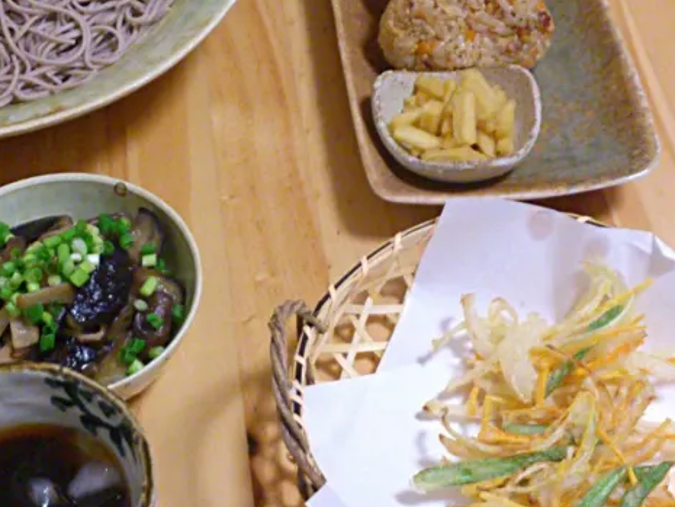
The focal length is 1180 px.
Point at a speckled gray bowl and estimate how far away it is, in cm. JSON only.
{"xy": [41, 207], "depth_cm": 49.8}
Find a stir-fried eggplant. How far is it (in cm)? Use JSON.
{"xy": [70, 294], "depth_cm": 46.5}
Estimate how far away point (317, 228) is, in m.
0.53
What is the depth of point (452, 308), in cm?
49.5
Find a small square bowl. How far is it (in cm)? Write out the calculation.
Location: (459, 170)
Edges: (373, 121), (540, 122)
Size in pixels = sqrt((540 - 373)^2 + (122 - 121)^2) = 167 px
Real size: about 7.7 cm
Depth = focal length * real size / size in pixels = 1180 * 7.7 / 167 = 54.4 cm
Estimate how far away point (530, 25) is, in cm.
56.9
